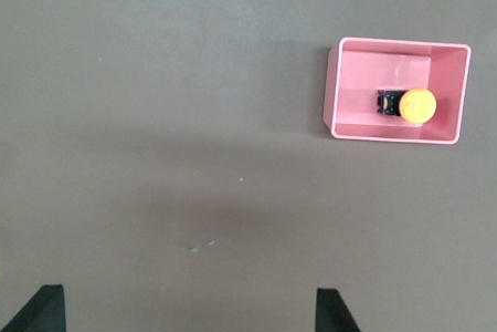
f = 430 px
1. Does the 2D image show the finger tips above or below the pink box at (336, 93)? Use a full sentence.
The finger tips appear below the pink box at (336, 93) in the 2D image.
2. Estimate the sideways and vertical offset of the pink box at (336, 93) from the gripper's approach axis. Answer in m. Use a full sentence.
In the gripper frame, pointing the fingers straight at the pink box at (336, 93) calls for a shift of 0.138 meters right and 0.078 meters up.
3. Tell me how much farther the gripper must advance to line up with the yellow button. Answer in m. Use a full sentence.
Along the tool axis, the yellow button sits beyond the tool tip by 0.300 meters.
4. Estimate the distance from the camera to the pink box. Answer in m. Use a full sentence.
The camera sees the pink box at a depth of 0.467 meters.
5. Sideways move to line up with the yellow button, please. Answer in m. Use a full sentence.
To line the gripper up with the yellow button, it needs to move 0.221 meters right.
